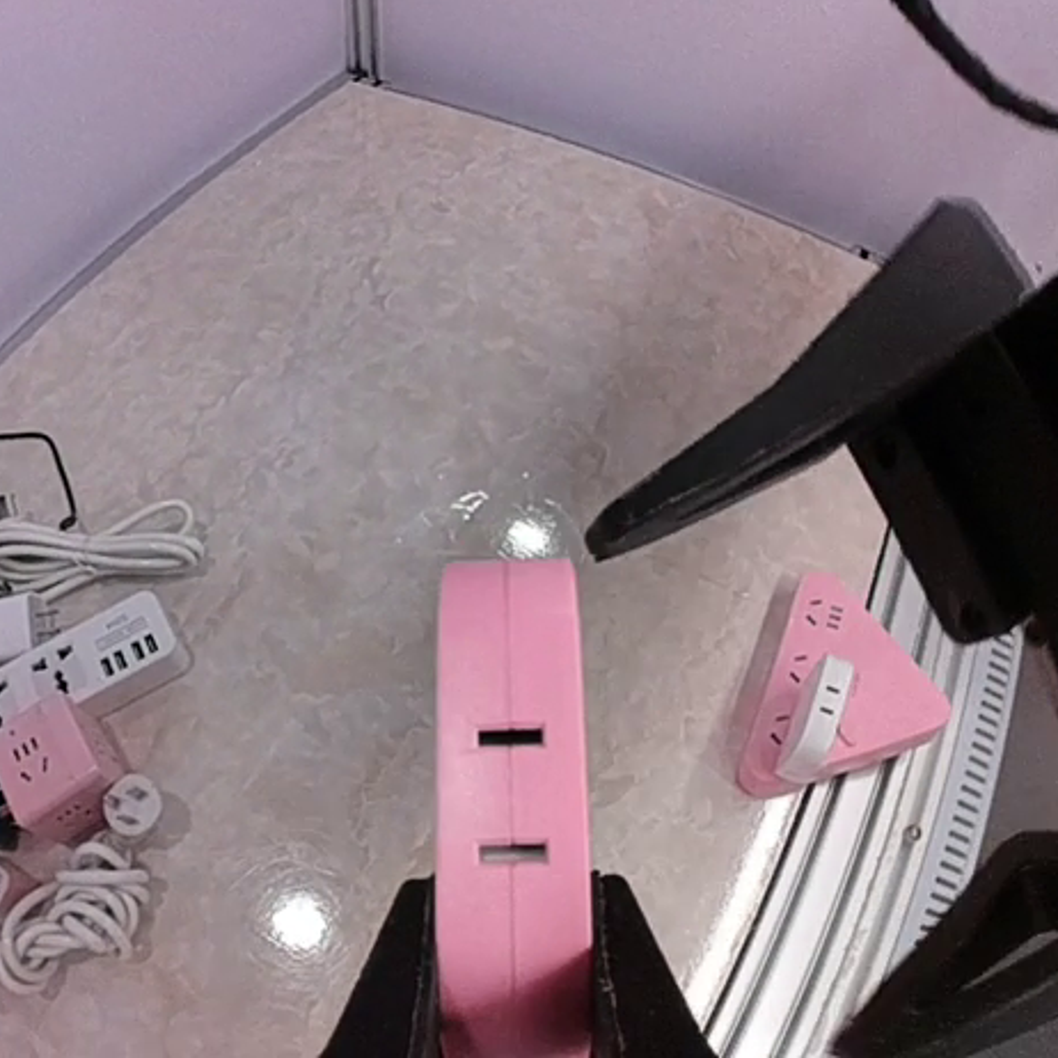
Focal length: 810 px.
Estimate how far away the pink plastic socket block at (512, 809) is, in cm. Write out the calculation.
True span ≈ 1.5 cm
Opposite edges: (438, 809), (587, 809)
Span in the image = 587 - 438 = 149 px
Depth = focal length * true span / span in the image = 810 * 1.5 / 149 = 8.2 cm
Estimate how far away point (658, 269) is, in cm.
69.5
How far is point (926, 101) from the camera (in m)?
0.64
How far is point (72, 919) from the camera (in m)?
0.35
